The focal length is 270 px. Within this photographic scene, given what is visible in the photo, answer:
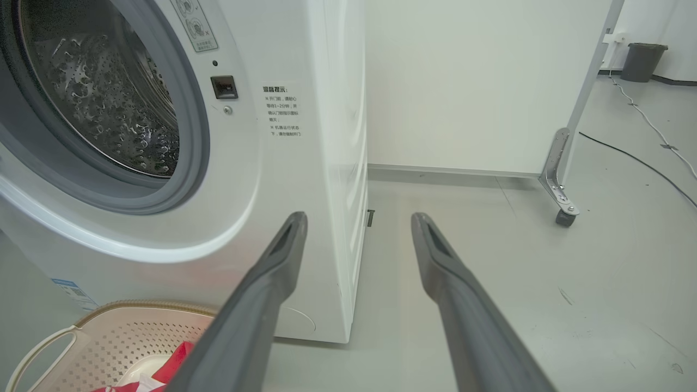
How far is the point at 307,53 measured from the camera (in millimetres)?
213

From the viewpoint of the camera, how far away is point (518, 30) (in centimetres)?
62.7

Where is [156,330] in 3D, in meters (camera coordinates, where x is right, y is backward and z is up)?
(-0.332, -0.450, -0.194)

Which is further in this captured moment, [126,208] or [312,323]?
[312,323]

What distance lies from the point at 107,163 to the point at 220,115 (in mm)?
289

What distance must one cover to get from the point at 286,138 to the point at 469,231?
2.088 feet

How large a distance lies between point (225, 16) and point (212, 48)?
0.037 m

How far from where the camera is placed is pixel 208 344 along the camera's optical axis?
57 millimetres

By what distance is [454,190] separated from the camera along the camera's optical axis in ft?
3.013

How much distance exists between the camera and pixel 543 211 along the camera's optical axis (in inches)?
31.15

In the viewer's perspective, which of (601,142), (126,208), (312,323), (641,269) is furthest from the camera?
(601,142)

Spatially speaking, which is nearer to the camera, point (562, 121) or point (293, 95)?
point (293, 95)

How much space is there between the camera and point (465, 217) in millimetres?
796

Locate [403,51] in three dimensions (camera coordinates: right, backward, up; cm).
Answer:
(14.4, -69.9, 44.2)

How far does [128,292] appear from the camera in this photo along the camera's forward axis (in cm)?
45.4

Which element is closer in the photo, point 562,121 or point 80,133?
point 80,133

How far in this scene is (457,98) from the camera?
0.739m

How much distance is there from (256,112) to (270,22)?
0.072 meters

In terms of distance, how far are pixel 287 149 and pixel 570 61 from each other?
0.795 metres

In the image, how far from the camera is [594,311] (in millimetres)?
518

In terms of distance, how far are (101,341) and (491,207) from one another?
975mm

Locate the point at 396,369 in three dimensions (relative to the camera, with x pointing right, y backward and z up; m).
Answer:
(0.082, -0.460, -0.263)

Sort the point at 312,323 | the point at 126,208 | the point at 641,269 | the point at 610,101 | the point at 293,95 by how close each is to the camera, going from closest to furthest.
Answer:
1. the point at 293,95
2. the point at 126,208
3. the point at 312,323
4. the point at 641,269
5. the point at 610,101
